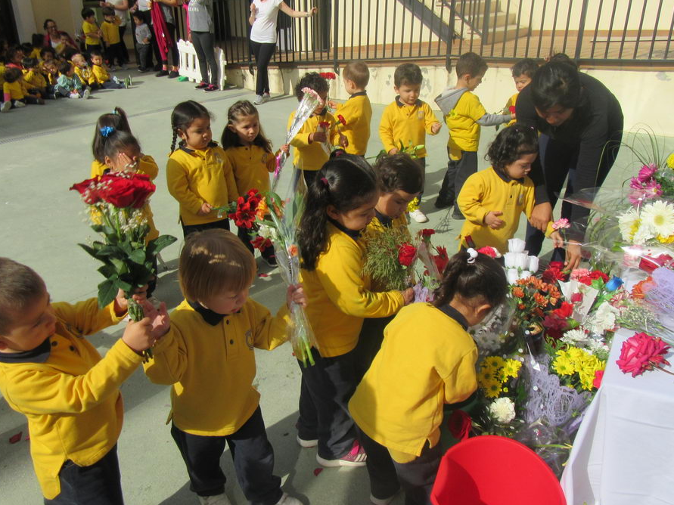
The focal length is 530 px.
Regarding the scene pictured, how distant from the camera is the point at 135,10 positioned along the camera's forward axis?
1174 centimetres

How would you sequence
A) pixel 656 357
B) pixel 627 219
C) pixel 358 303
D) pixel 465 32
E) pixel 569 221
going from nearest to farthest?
pixel 656 357 < pixel 358 303 < pixel 627 219 < pixel 569 221 < pixel 465 32

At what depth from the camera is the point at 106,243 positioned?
1.65 metres

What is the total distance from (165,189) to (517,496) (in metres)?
5.15

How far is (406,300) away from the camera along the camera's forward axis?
2379 mm

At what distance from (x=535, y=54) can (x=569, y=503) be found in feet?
26.3

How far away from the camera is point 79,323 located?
6.64 ft

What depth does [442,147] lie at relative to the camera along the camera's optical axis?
24.5 ft

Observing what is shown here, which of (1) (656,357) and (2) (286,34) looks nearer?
(1) (656,357)

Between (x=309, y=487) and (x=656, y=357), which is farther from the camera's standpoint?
(x=309, y=487)

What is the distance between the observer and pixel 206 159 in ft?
12.5

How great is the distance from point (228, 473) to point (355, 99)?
3.60 metres

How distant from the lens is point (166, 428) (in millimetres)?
2835

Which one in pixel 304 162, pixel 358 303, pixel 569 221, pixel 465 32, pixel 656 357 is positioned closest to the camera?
pixel 656 357

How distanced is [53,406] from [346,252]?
1.16 m

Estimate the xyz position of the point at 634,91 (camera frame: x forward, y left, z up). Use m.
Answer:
(7.33, -4.11, 2.22)

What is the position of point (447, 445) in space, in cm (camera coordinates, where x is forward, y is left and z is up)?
(264, -54, -95)

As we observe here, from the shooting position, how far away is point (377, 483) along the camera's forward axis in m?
2.36

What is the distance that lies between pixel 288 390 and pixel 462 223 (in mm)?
2921

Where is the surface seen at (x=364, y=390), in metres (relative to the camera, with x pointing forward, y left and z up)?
(2.19, -0.11, -0.56)

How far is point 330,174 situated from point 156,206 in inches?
156

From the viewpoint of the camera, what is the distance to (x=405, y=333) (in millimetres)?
1971
